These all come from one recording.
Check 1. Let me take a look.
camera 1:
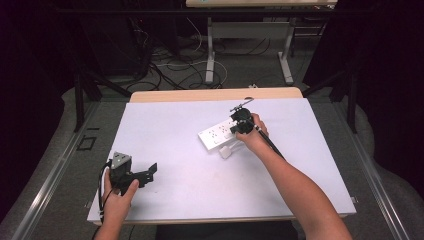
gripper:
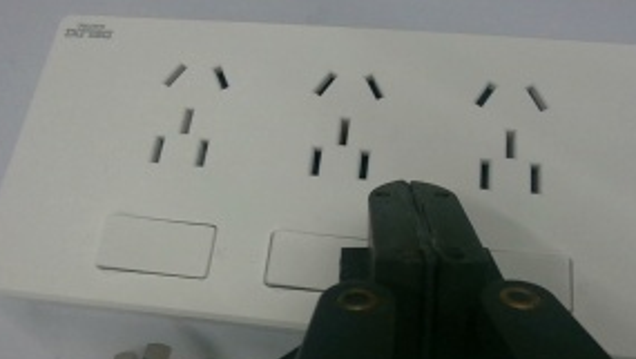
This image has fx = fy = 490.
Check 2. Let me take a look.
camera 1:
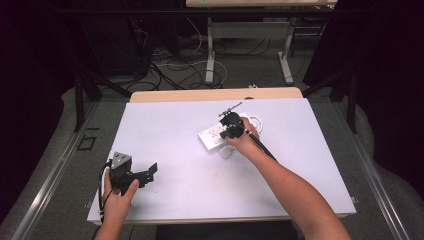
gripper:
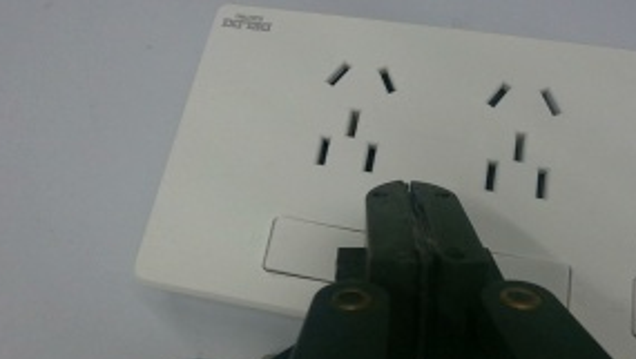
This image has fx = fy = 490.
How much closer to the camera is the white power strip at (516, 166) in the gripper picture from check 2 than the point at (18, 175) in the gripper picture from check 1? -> 0.023 metres
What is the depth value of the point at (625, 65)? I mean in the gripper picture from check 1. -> ~0.125 metres
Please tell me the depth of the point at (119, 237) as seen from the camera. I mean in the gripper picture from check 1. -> ~0.130 metres
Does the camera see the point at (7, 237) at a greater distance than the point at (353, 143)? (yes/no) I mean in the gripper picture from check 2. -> yes
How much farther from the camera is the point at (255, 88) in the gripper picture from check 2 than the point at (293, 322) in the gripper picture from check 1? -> 0.025 metres
